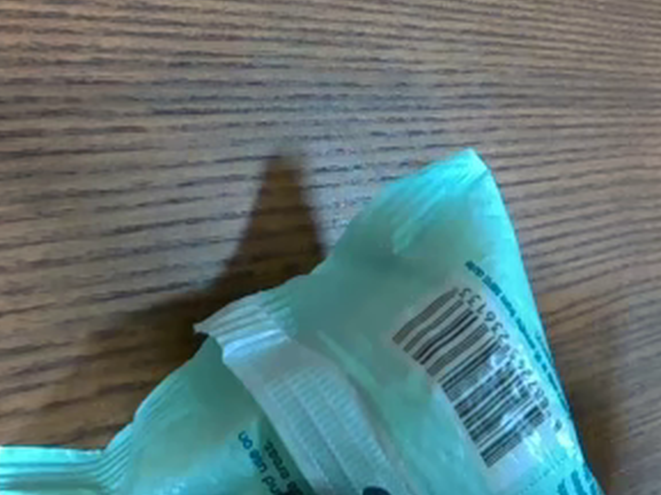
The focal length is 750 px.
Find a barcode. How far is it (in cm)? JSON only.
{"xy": [450, 338], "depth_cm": 10.4}
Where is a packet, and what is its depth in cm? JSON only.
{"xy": [384, 381], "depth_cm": 10.1}
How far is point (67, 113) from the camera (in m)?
0.105
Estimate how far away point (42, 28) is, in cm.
10.2
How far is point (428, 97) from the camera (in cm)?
14.5
